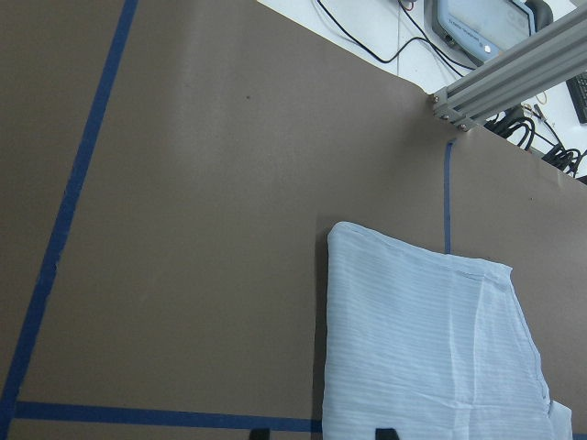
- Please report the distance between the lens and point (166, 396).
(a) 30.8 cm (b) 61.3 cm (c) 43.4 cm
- a
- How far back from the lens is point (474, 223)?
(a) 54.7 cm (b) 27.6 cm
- a
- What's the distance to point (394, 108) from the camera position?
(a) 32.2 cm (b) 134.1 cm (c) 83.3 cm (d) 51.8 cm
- d
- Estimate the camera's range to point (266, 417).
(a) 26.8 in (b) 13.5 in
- b
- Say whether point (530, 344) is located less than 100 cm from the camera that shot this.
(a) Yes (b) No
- a
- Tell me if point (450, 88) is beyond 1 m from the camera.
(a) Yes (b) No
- b
